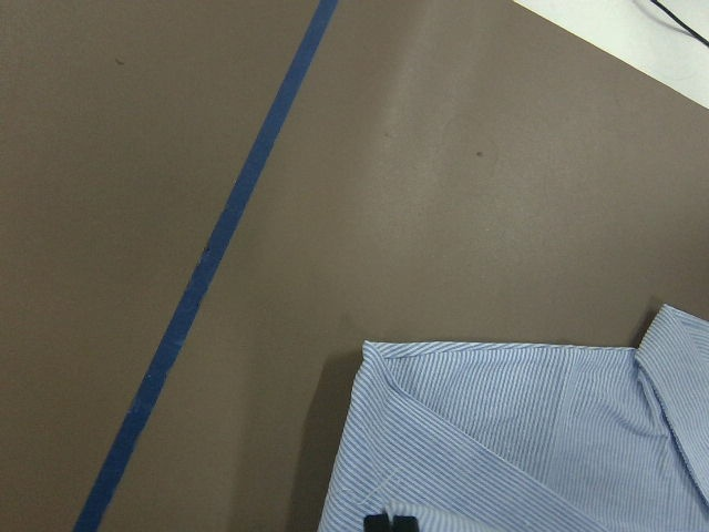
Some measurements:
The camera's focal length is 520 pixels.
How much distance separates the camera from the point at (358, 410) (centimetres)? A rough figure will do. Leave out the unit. 25
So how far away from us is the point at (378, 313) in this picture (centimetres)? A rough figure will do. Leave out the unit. 28
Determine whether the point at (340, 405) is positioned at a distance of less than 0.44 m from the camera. yes
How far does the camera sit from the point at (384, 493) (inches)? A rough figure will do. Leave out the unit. 10
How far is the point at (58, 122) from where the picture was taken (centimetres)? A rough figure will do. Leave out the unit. 26
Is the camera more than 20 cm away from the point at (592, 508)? yes
